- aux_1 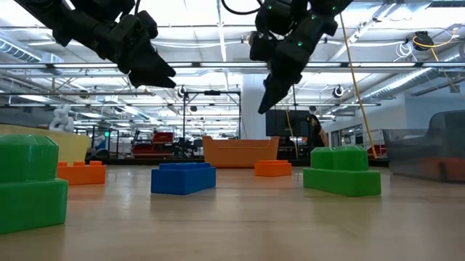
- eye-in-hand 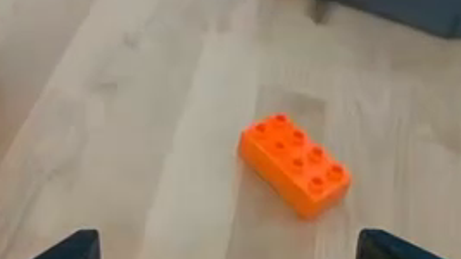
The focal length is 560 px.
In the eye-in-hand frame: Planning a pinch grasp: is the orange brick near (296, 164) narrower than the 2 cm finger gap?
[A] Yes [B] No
[B] No
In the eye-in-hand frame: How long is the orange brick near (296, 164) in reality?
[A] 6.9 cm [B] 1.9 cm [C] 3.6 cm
[A] 6.9 cm
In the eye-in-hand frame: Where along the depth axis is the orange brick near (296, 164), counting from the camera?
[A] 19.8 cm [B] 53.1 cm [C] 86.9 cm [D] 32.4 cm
[D] 32.4 cm
